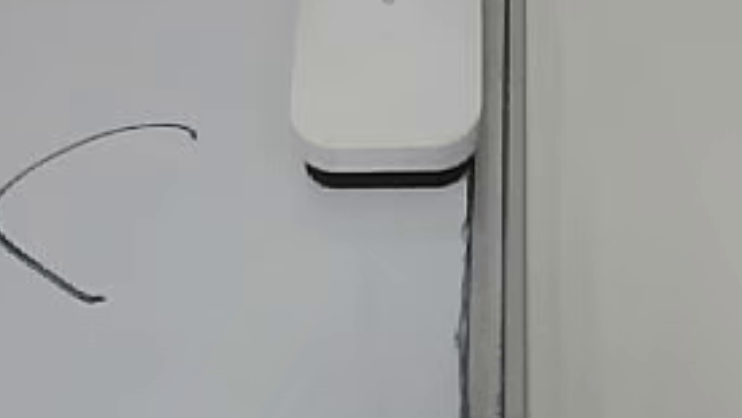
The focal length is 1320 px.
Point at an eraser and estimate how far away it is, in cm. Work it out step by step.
Location: (389, 36)
Endpoints: (295, 31), (481, 31)
Span in the image = 481 - 295 = 186 px
Actual span: about 6.4 cm
Depth = focal length * actual span / span in the image = 1320 * 6.4 / 186 = 45.4 cm
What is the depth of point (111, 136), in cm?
45.6
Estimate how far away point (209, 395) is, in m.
0.39
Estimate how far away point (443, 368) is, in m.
0.39
